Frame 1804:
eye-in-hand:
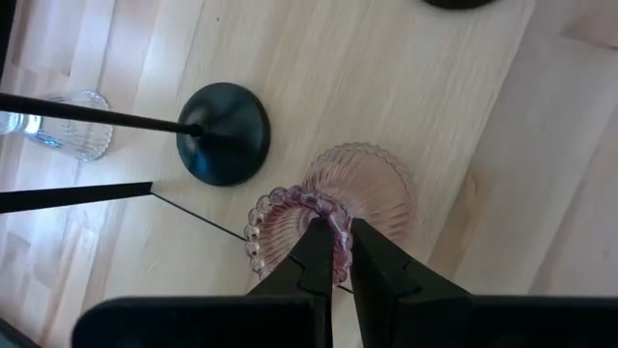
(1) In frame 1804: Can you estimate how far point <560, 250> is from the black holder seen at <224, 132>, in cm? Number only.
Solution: 22.9
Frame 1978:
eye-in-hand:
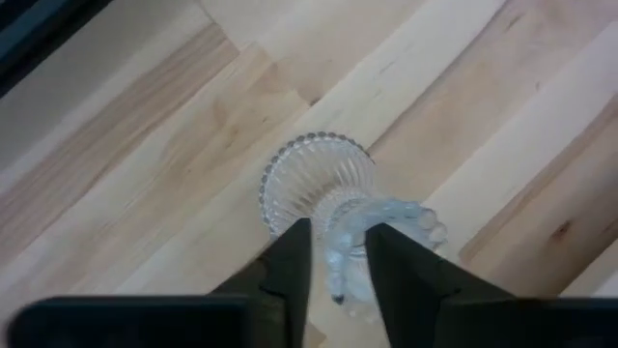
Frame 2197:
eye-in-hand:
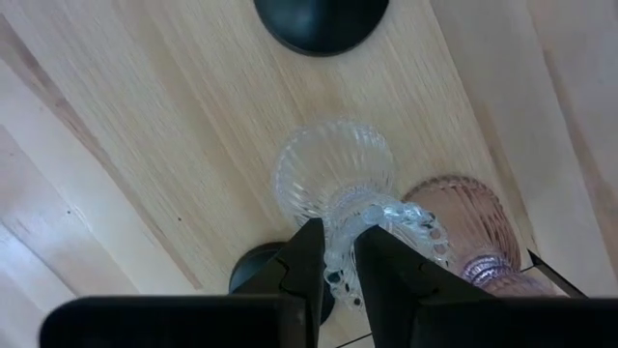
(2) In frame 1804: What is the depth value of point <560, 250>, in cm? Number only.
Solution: 20.0
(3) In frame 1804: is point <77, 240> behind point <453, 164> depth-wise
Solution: Yes.
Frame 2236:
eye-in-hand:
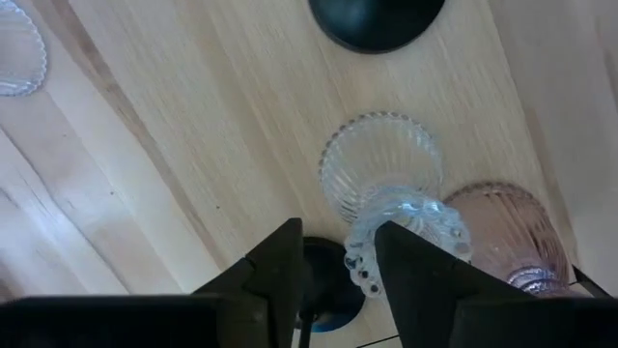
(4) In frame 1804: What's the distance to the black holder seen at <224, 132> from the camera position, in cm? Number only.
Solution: 19.6
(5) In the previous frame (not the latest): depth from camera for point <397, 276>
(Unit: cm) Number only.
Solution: 6.7
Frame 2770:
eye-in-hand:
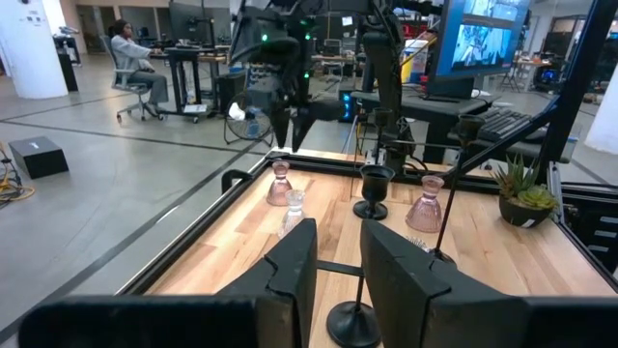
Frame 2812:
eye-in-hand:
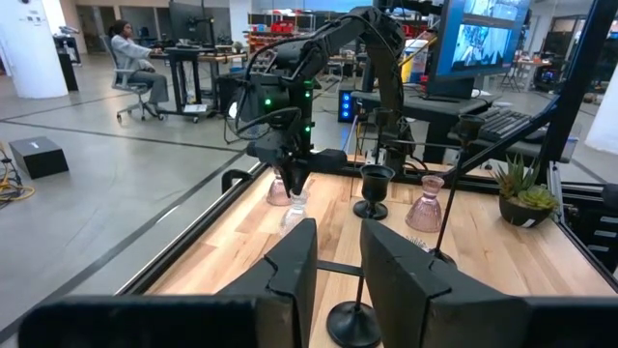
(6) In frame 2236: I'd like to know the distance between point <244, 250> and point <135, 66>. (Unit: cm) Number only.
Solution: 13.1
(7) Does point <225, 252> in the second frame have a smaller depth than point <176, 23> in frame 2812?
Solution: Yes.
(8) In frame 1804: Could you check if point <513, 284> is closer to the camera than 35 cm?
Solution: Yes.
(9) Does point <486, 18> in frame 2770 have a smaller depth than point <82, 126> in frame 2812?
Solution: Yes.
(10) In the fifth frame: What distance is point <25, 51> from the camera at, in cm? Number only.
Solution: 395.1
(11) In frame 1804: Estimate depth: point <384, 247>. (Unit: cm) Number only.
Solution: 8.0
